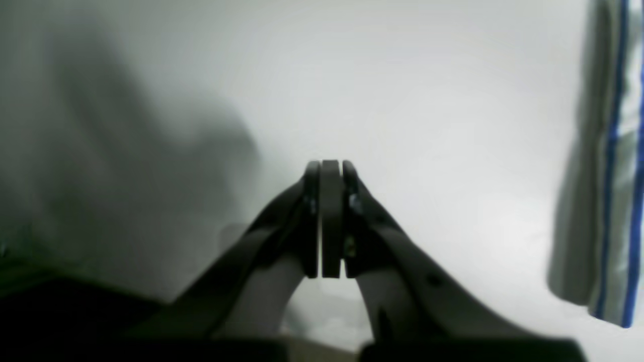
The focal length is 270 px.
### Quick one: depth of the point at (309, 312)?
roughly 20.4 cm

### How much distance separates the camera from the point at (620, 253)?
roughly 16.3 cm

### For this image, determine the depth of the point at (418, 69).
roughly 18.6 cm

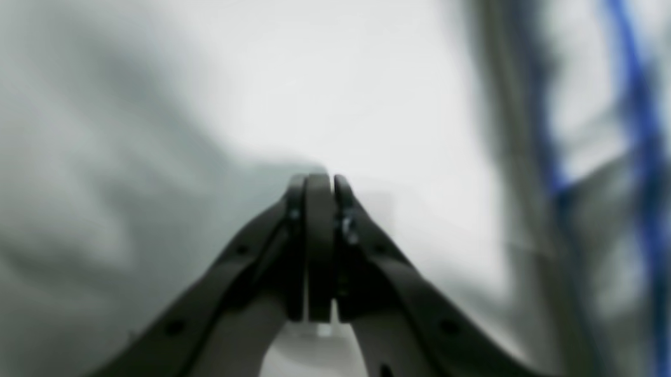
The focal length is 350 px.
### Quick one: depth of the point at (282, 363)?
roughly 14.2 cm

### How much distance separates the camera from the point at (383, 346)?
roughly 7.7 cm

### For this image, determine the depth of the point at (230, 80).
roughly 13.1 cm

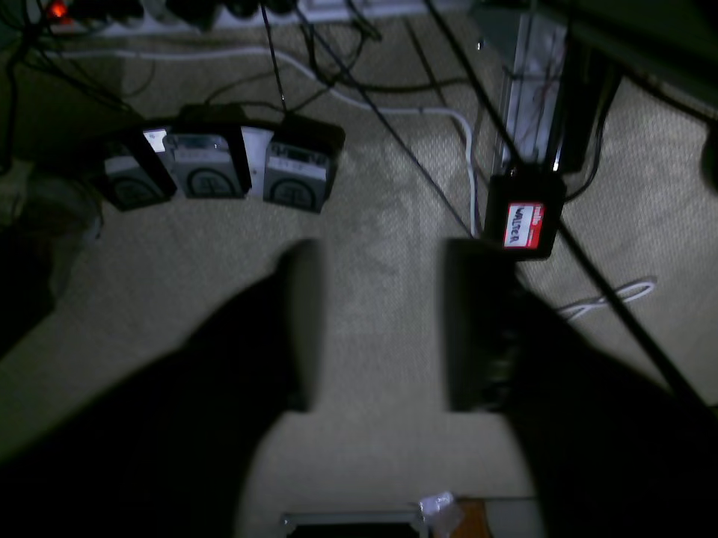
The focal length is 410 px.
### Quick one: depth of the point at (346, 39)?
roughly 54.4 cm

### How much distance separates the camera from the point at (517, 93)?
roughly 51.9 cm

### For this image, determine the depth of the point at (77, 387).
roughly 106.5 cm

